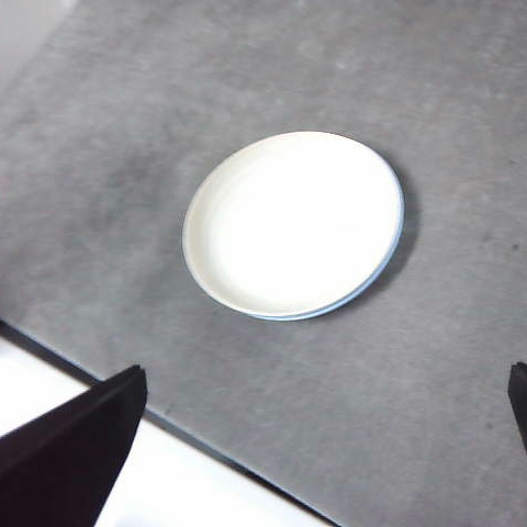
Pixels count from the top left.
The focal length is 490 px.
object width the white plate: 21.5 cm
